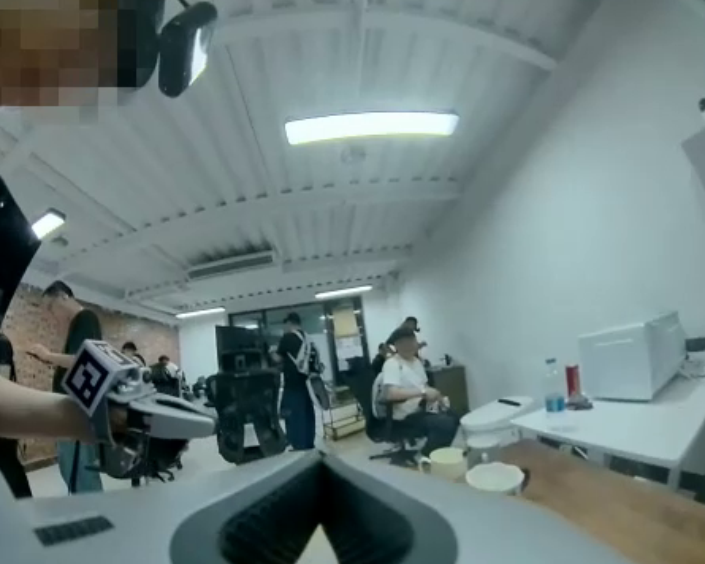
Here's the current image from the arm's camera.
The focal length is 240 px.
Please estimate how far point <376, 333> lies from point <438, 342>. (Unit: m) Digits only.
1.29
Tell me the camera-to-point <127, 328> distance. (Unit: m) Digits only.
3.45
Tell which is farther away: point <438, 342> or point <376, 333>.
point <376, 333>
